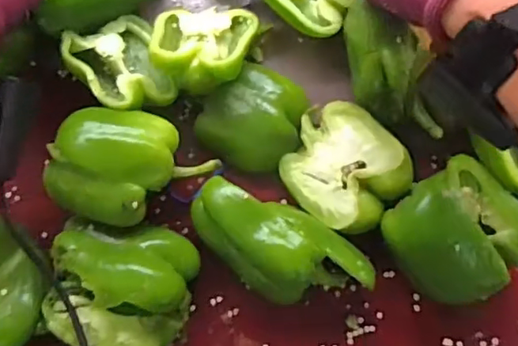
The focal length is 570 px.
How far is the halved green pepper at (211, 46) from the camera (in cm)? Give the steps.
Edges: (150, 37), (258, 37)
Physical size ≈ 9.0 cm
Size in pixels = 258 - 150 = 108 px
Depth = focal length · physical size / size in pixels = 570 · 9.0 / 108 = 47.5 cm
